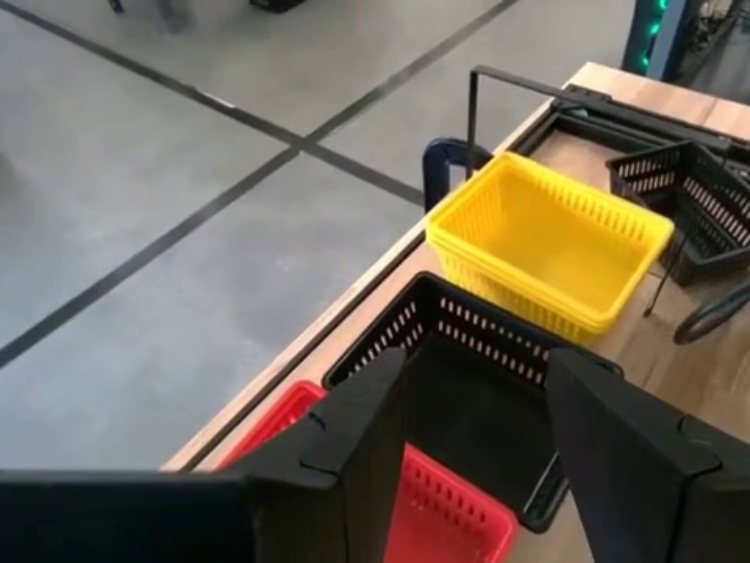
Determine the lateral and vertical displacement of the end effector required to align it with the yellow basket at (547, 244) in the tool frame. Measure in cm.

8.4 right, 6.5 down

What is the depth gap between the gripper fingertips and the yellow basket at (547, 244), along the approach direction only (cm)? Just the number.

34.5

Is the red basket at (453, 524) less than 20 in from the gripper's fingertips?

yep

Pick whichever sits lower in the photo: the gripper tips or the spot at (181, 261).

the gripper tips

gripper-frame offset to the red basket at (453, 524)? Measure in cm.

0.3 left, 19.4 down, 15.1 forward

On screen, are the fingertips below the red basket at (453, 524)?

nope

